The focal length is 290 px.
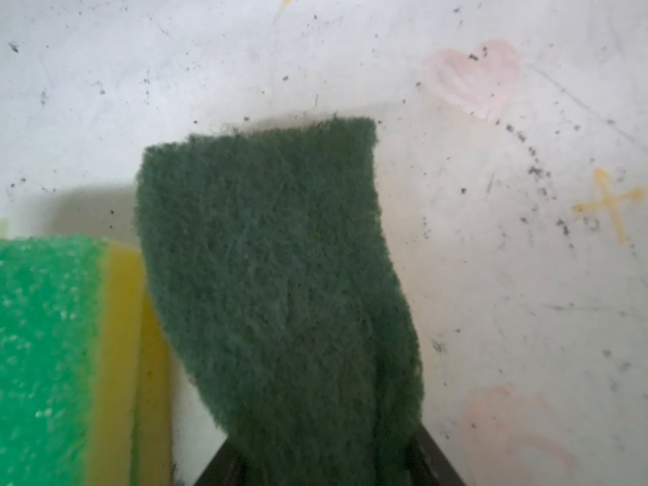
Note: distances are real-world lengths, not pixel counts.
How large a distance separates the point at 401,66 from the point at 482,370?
114 millimetres

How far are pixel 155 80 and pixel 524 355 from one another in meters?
0.179

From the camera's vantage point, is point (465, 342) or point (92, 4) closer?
point (465, 342)

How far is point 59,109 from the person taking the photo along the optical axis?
13.1cm

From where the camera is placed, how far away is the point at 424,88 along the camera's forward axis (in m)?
0.120

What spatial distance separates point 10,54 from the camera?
0.456ft

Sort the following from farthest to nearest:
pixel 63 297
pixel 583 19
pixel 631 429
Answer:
pixel 583 19
pixel 631 429
pixel 63 297

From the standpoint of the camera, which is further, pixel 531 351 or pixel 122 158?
pixel 122 158

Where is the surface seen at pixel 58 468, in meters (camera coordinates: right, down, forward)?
(-0.060, 0.048, 0.064)

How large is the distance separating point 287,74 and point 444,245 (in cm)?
9.3

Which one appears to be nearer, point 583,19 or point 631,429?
point 631,429

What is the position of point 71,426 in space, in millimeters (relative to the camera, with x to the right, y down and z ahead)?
(-59, 40, 67)

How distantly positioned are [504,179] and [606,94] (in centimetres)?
5.2

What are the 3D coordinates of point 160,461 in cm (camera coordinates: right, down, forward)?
(-5.5, 6.9, 9.5)

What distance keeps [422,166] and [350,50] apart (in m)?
0.056

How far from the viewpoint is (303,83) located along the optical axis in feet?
0.409

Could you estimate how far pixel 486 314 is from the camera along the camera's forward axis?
0.102 meters

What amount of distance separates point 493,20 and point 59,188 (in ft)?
0.629

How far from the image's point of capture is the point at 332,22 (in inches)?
5.08

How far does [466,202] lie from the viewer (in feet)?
0.362

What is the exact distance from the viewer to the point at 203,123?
0.409ft

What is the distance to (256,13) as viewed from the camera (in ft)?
0.436

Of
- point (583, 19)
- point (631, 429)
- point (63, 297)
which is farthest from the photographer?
point (583, 19)
